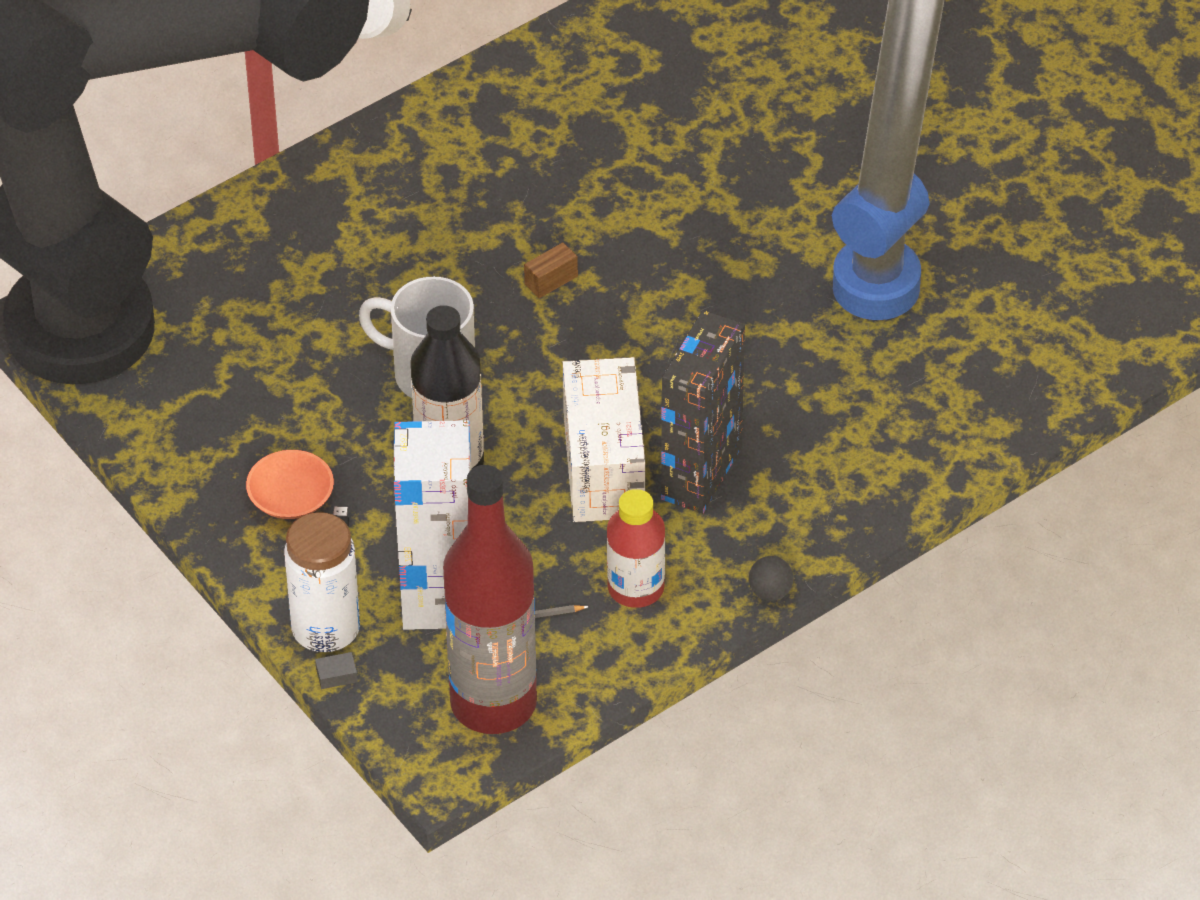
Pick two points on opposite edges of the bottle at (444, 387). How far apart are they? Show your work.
True size ≈ 6.0 cm
Edge pixels: (412, 389), (480, 385)
Size in the image = √((480 - 412)² + (389 - 385)²) = 68 px
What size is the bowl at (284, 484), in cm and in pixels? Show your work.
True size ≈ 7.8 cm
Edge pixels: (246, 484), (332, 484)
Size in the image = 332 - 246 = 86 px
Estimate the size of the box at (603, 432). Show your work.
True size ≈ 14.2 cm
Edge pixels: (597, 360), (611, 515)
Size in the image = √((611 - 597)² + (515 - 360)²) = 156 px
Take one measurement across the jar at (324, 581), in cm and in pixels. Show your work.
True size ≈ 6.0 cm
Edge pixels: (287, 585), (356, 579)
Size in the image = √((356 - 287)² + (585 - 579)²) = 69 px
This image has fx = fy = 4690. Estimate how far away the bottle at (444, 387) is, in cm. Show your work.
Depth = focal length × true size / size in the image = 4690 × 6.0 / 68 = 413.8 cm
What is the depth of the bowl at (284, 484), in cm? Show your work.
Depth = focal length × true size / size in the image = 4690 × 7.8 / 86 = 425.4 cm
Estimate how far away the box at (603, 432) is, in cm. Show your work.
Depth = focal length × true size / size in the image = 4690 × 14.2 / 156 = 426.9 cm
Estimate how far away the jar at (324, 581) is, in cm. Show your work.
Depth = focal length × true size / size in the image = 4690 × 6.0 / 69 = 407.8 cm
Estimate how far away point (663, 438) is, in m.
4.178
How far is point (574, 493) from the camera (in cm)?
419.8
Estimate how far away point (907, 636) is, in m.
4.913
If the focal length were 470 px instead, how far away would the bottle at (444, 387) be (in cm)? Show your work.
Depth = focal length × true size / size in the image = 470 × 6.0 / 68 = 41.5 cm
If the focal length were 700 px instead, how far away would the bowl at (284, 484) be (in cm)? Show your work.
Depth = focal length × true size / size in the image = 700 × 7.8 / 86 = 63.5 cm
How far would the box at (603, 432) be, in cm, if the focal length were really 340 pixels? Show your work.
Depth = focal length × true size / size in the image = 340 × 14.2 / 156 = 30.9 cm
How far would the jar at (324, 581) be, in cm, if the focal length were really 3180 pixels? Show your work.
Depth = focal length × true size / size in the image = 3180 × 6.0 / 69 = 276.5 cm
